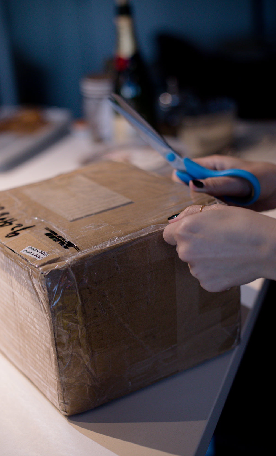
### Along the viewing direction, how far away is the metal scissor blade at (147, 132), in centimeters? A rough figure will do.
58

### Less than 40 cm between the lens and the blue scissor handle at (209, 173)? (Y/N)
N.

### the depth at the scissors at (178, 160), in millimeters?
593

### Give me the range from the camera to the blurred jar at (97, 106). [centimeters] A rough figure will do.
106

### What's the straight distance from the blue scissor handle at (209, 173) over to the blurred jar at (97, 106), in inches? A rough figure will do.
20

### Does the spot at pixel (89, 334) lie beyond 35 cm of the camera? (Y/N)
Y.

